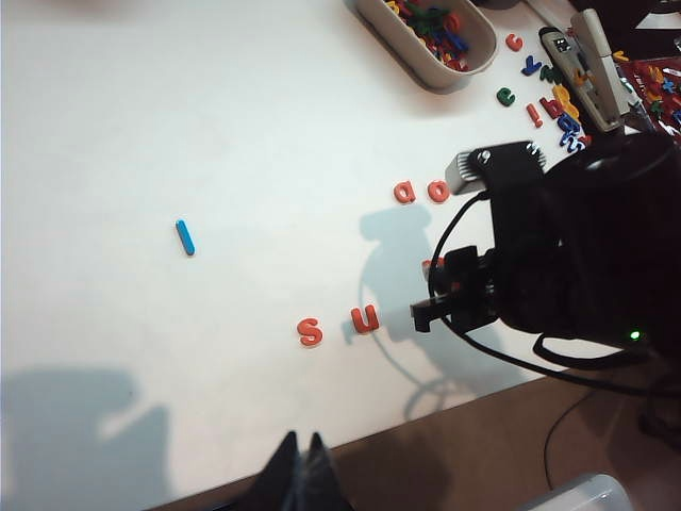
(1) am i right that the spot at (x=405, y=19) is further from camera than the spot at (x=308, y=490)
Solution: yes
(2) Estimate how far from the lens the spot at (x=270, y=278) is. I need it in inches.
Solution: 17.1
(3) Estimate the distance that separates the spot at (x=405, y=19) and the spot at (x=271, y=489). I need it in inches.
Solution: 23.5
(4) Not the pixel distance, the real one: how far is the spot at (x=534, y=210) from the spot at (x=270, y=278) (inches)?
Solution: 9.1
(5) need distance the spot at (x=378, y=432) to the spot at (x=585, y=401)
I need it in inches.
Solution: 49.0
